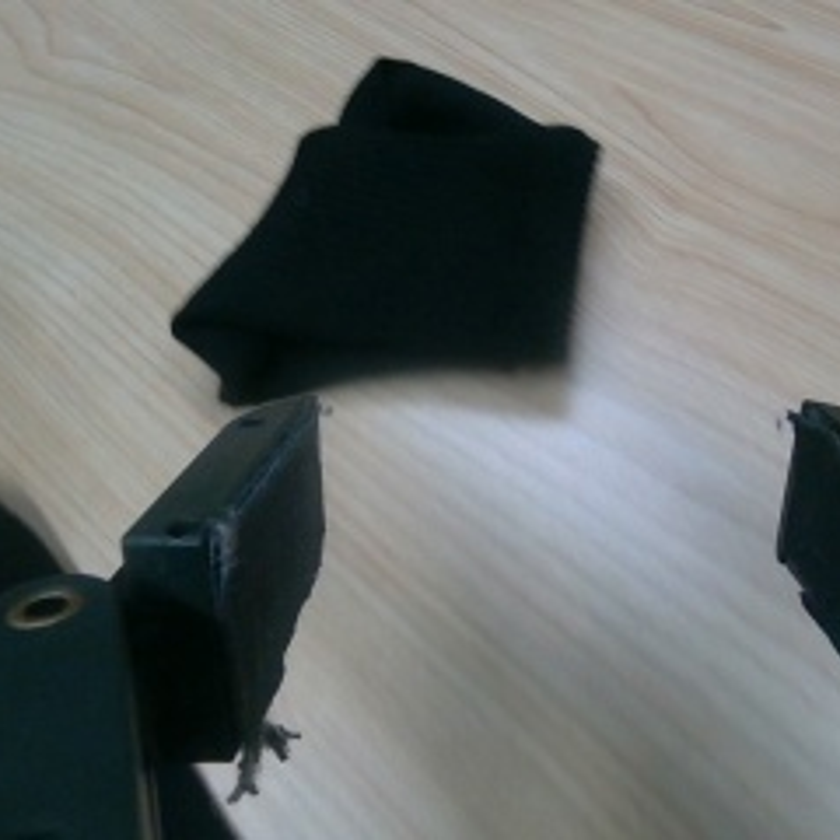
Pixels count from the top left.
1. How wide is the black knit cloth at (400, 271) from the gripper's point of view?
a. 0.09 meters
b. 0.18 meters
a
